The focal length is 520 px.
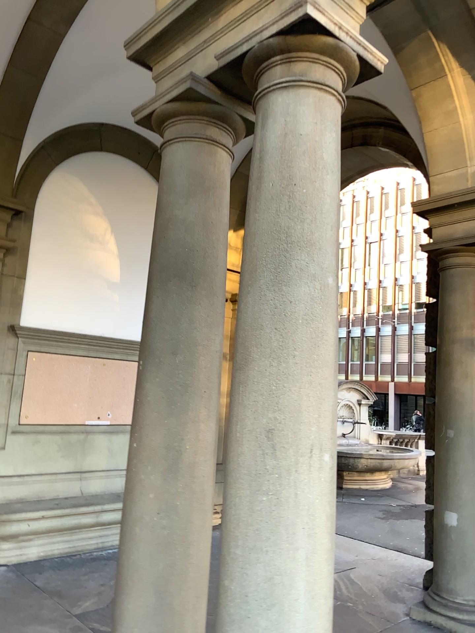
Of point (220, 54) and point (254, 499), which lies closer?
point (254, 499)

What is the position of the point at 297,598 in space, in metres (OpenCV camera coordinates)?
(0.20, 0.94, 1.71)

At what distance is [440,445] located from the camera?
14.3 ft

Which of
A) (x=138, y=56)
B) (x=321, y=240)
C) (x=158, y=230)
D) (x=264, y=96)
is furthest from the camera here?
(x=138, y=56)

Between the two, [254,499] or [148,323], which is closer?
[254,499]

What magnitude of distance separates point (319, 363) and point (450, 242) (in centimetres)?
320

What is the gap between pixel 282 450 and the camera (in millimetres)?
1787

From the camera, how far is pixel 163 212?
2.49 metres

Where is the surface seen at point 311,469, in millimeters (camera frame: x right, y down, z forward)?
(257, 548, 1791)

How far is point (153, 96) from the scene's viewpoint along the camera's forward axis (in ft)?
8.40

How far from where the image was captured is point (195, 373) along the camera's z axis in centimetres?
236

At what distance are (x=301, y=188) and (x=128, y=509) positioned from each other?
1.55m

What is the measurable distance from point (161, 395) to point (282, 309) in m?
0.77

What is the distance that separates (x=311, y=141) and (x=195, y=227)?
724 mm

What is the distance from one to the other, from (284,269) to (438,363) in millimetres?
3196

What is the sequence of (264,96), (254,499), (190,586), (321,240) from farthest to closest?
1. (190,586)
2. (264,96)
3. (321,240)
4. (254,499)

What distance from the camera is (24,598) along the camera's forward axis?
4.05 m

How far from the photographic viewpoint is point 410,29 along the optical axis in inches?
170

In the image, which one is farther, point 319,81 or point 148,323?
point 148,323

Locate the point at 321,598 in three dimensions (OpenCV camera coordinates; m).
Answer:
(0.29, 0.97, 1.76)

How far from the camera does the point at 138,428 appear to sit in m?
2.35

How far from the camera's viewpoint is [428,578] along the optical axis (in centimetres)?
443

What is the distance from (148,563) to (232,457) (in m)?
0.74
